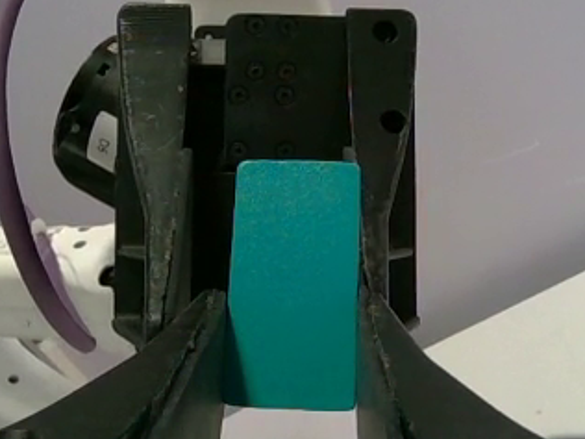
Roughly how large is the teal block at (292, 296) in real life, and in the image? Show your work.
True size ≈ 4.9 cm
Endpoints: (290, 407), (296, 161)
Size in the image = √((296 - 290)² + (407 - 161)²) = 246 px
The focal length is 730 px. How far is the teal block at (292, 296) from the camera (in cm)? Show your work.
Distance = focal length × true size / size in the image = 730 × 4.9 / 246 = 14.5 cm
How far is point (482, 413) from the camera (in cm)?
8.6
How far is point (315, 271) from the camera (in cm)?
14.4
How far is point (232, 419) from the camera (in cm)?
87.1
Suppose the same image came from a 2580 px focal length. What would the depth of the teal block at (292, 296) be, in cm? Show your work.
Distance = focal length × true size / size in the image = 2580 × 4.9 / 246 = 51.4 cm
